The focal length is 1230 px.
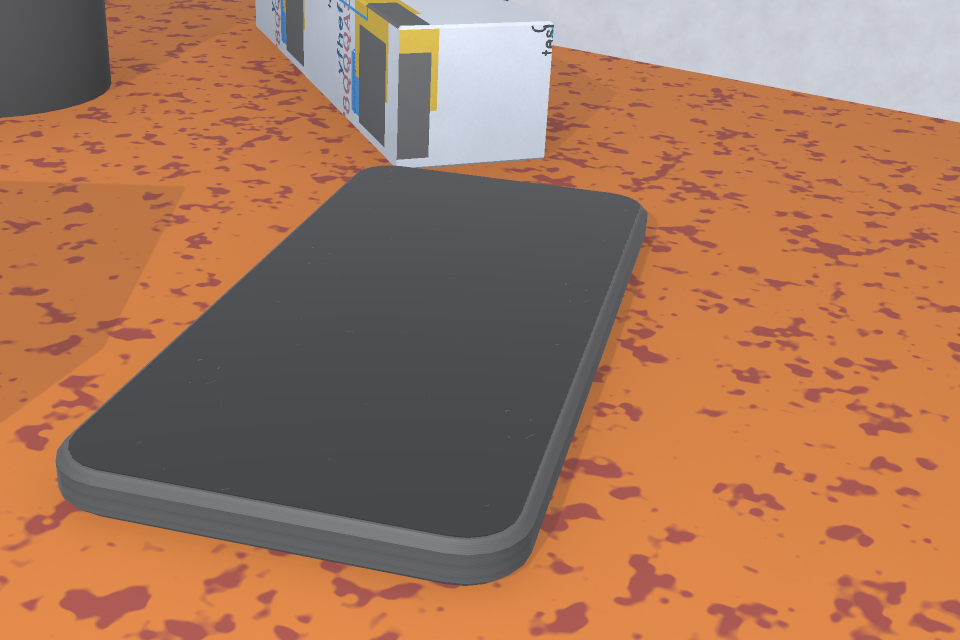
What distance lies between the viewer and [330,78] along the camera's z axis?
1.296 feet

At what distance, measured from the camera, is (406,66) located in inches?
12.95

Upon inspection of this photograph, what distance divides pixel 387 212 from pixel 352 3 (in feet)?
0.332

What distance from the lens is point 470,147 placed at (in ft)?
1.136

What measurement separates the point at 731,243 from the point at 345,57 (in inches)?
5.50

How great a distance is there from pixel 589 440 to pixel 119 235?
0.134 metres

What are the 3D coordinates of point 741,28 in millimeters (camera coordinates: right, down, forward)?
(600, -669, 2821)

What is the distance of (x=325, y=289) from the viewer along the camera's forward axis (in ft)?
0.811

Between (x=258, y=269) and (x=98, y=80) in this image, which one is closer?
(x=258, y=269)

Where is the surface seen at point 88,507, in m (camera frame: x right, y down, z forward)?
(-0.059, 0.028, 0.186)

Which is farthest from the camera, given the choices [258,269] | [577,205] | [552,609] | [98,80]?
[98,80]

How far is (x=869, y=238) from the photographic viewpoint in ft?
1.023

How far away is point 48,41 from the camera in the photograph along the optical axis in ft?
1.207

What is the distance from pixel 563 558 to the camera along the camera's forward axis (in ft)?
0.603

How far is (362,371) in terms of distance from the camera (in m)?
0.217

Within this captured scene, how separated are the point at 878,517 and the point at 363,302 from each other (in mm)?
104

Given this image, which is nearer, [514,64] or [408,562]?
[408,562]
